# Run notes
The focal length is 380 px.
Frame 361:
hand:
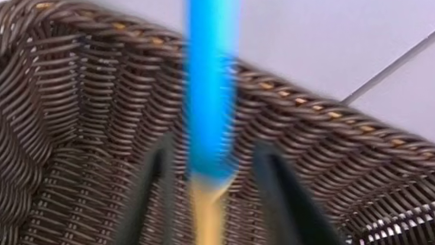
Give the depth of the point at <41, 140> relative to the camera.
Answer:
Approximately 22.3 cm
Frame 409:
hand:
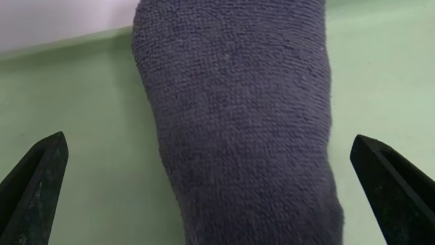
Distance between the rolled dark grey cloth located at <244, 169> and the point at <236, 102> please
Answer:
Approximately 1.9 cm
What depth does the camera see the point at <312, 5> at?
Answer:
Approximately 12.3 cm
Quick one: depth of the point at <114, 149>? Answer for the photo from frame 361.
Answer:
Approximately 25.7 cm
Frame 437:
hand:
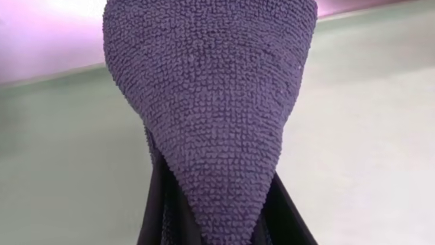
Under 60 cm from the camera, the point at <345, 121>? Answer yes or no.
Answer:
Yes
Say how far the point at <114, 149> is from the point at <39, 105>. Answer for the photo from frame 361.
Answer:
Approximately 6.4 cm
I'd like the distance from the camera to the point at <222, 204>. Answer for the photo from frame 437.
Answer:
Approximately 9.3 cm
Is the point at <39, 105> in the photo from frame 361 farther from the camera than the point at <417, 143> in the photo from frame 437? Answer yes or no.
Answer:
No
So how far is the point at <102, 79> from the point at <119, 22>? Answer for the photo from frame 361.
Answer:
Approximately 3.7 cm
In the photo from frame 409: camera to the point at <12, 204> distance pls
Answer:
Approximately 8.5 cm
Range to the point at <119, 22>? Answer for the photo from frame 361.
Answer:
Approximately 19.1 cm
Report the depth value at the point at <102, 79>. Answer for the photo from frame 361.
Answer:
Approximately 21.2 cm
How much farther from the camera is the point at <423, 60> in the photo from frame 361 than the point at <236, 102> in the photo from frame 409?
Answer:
7.8 cm
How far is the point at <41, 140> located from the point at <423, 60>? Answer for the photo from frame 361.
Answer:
Approximately 20.9 cm
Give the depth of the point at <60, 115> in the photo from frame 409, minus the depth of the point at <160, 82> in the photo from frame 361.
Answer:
-5.9 cm
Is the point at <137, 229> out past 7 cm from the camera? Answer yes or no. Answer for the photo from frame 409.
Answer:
Yes
